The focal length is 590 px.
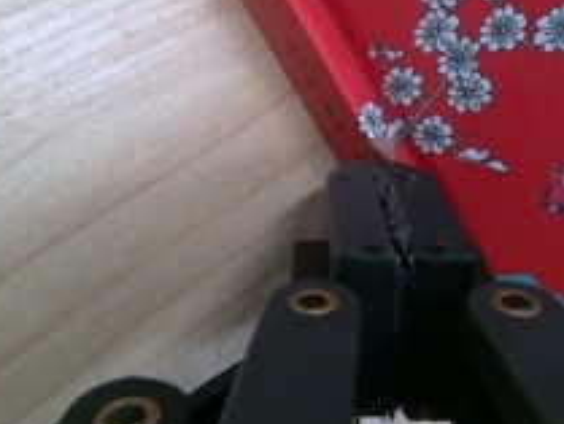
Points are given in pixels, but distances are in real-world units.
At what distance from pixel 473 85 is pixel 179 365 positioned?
0.221 feet

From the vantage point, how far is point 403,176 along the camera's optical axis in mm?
93

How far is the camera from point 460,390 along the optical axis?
72 millimetres

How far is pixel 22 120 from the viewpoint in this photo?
0.083 m

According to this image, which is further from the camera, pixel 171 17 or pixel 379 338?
pixel 171 17

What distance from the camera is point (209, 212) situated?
3.78 inches

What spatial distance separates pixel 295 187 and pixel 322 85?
1.9cm

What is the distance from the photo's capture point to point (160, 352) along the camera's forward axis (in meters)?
0.089

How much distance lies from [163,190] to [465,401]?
5.3cm

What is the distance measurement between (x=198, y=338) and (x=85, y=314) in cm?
1.8

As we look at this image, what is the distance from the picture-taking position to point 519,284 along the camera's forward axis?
0.233 feet

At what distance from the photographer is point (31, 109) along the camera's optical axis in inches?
3.29

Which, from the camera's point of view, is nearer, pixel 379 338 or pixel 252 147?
pixel 379 338

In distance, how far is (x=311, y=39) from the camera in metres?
0.097

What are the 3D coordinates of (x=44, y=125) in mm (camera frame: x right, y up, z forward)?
(-33, 12, 84)

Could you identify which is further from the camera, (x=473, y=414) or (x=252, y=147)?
(x=252, y=147)

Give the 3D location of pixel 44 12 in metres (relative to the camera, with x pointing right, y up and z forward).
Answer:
(-0.034, 0.029, 0.086)

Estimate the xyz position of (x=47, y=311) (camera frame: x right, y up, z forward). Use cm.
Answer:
(-3.2, -1.3, 8.1)

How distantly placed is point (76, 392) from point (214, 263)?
27mm

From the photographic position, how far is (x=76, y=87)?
8.7 centimetres
